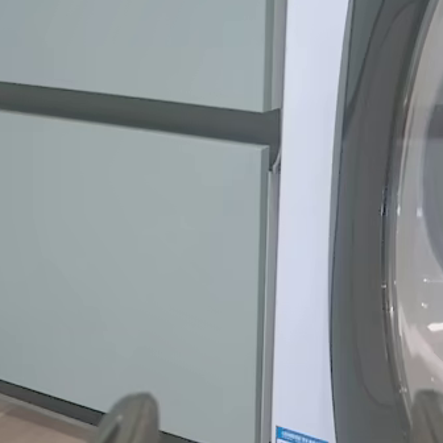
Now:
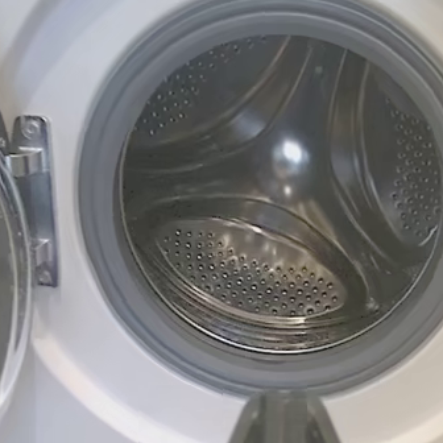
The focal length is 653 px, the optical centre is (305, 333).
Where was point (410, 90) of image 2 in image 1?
out of view
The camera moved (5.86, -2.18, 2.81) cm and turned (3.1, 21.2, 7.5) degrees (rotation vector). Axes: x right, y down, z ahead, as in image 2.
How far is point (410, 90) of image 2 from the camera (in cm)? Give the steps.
Same point in image 1: out of view, so can't triangulate
Depth ≈ 49.7 cm
